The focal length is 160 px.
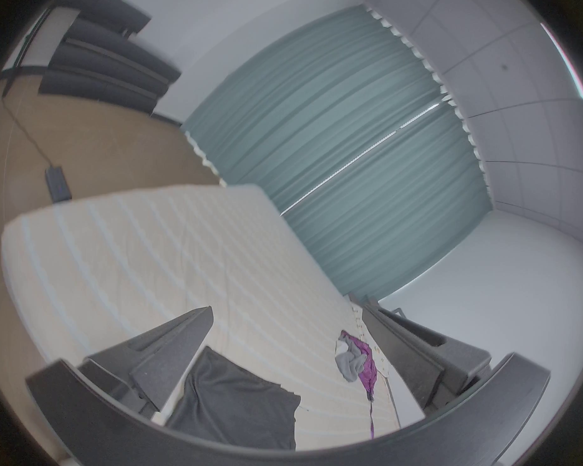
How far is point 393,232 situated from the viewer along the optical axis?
1665 millimetres

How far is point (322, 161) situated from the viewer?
1542mm

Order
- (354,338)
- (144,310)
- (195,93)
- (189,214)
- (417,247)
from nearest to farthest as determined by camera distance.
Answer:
(144,310)
(189,214)
(354,338)
(195,93)
(417,247)

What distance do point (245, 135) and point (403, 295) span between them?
2626mm

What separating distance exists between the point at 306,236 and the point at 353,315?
0.958 meters

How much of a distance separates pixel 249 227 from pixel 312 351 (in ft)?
2.054

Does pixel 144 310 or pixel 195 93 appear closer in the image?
pixel 144 310

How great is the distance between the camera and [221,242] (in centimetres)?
53.8

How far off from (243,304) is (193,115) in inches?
85.69

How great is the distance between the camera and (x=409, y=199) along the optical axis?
154.1 cm

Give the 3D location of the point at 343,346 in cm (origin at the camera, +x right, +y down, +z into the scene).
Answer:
(28.5, 61.6, 76.0)

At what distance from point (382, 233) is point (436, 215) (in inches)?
29.52

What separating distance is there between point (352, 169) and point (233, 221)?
1.341 metres

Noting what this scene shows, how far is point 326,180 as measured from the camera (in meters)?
1.592

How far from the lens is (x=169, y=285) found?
0.290 m

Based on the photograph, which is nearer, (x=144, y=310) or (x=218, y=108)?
(x=144, y=310)

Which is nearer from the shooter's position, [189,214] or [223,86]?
[189,214]

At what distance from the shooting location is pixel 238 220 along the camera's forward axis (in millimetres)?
734

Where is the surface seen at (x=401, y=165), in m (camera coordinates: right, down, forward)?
(1.164, -0.701, 1.450)

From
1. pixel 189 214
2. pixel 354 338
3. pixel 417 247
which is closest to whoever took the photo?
pixel 189 214

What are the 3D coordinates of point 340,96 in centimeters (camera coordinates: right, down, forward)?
(50.5, -137.7, 131.2)

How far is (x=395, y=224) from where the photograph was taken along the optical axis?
1637mm

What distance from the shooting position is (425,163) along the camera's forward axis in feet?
4.606
